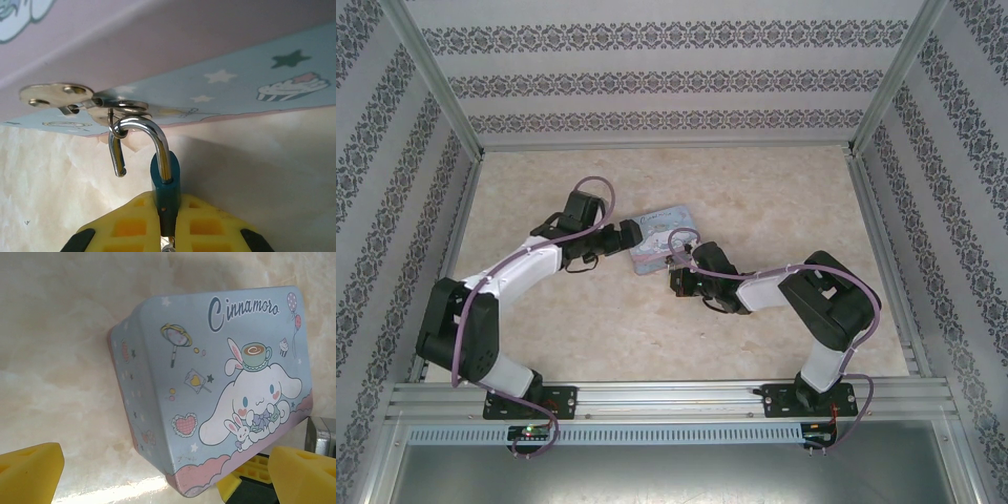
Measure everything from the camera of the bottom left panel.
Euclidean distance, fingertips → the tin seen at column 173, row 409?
3.6 cm
